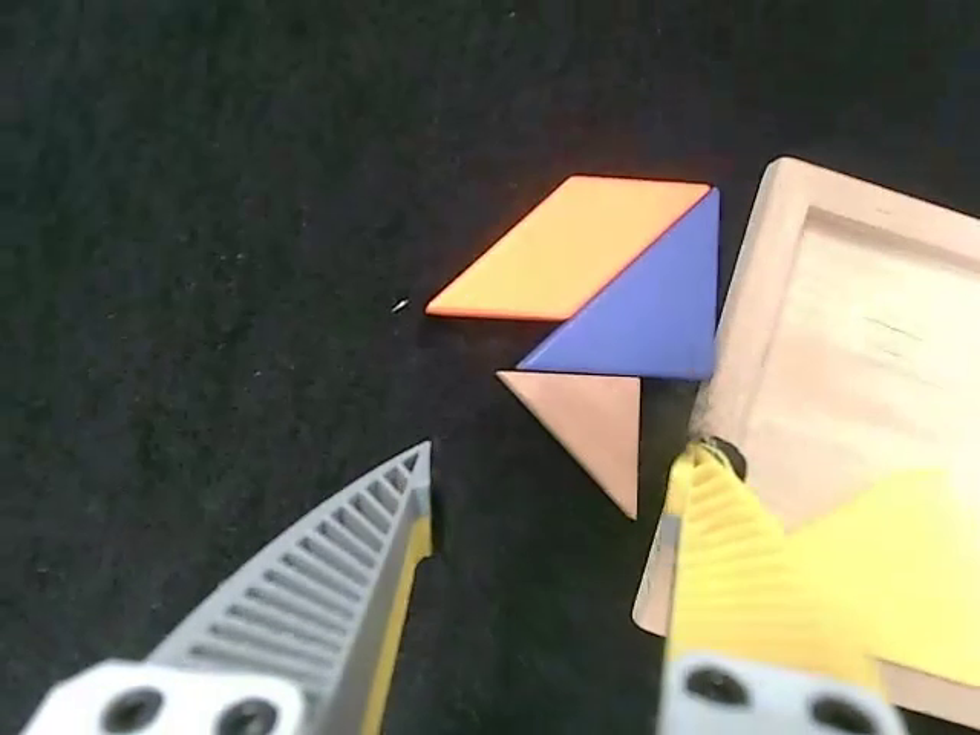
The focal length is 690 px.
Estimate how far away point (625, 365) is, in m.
0.162
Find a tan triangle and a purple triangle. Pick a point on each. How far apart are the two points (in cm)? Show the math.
Tan triangle: at (593, 417), depth ~ 16.2 cm
Purple triangle: at (653, 316), depth ~ 16.2 cm
Gap across the image ~ 2.7 cm
Depth gap = 16.2 - 16.2 = 0.0 cm
Straight-line distance = sqrt(gap across the image**2 + depth gap**2) = sqrt(2.7**2 + 0.0**2) = 2.7 cm
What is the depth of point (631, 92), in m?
0.172
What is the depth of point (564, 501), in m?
0.169
